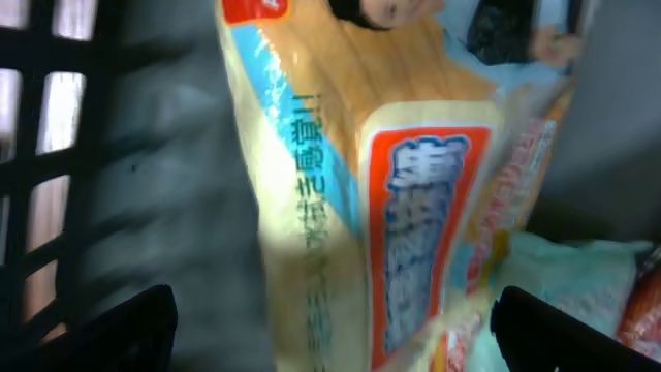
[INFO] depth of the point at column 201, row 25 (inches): 4.6
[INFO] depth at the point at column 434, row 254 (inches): 4.8
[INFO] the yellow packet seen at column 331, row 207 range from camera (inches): 3.5
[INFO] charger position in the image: charger not visible
